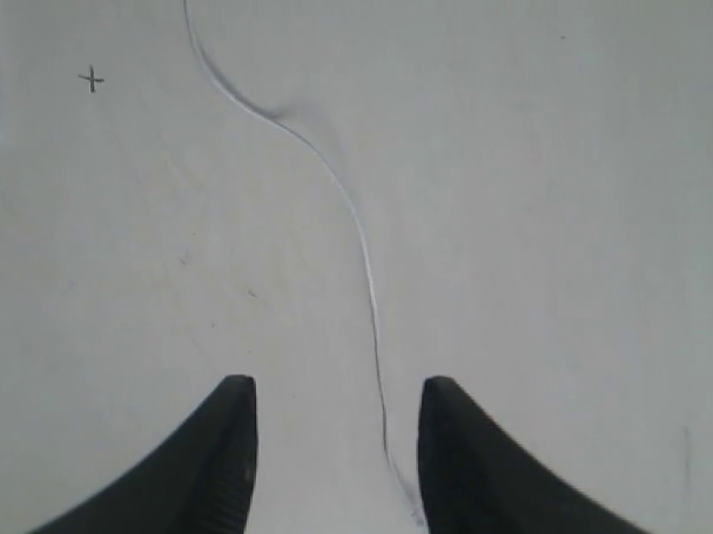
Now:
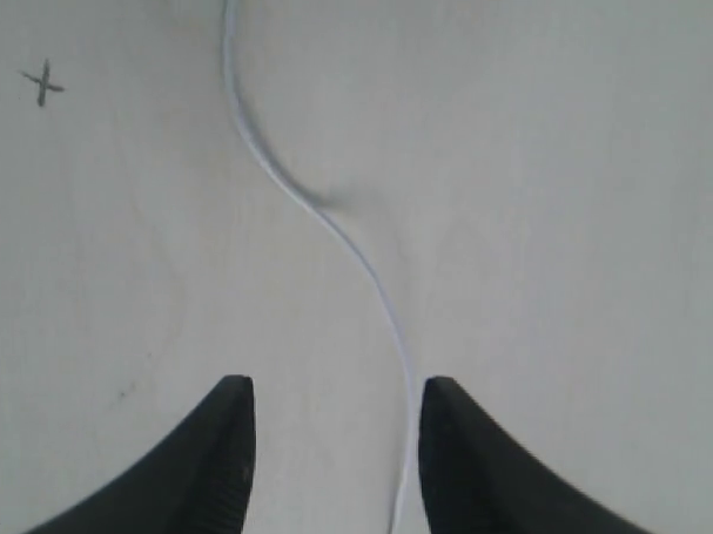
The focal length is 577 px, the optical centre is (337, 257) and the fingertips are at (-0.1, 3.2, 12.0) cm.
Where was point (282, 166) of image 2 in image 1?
[242, 95]
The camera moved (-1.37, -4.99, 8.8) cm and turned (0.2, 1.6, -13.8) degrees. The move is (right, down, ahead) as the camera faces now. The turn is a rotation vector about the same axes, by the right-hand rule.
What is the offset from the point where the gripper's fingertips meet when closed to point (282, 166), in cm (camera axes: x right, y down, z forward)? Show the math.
Match in image 1: (242, 95)
Lens distortion: small
Without the rotation = (242, 95) rotated by (-0.2, -1.6, 13.8) degrees = (267, 77)
Parallax in y = 77 − 166 = -89 px
Pixels from centre = 77 − 257 = -180 px
Depth = (focal length × move down − pixels from centre × move ahead) / parallax = (577 × (-4.99) − (-180) × 8.8) / (-89) = (-2879.23 − (-1584)) / (-89) = -1295.23 / (-89) = 14.6 cm
Right of the camera = (x − centre x) × depth / focal length = (282 − 337) × 14.6 / 577 = -1.4 cm
Down from the camera = (y − centre y) × depth / focal length = (166 − 257) × 14.6 / 577 = -2.3 cm
Offset = (right, down, depth) − fingertips = (-1.4, -2.3, 14.6) − (-0.1, 3.2, 12.0) = (-1.3, -5.5, 2.6) cm
Between the fingers? no
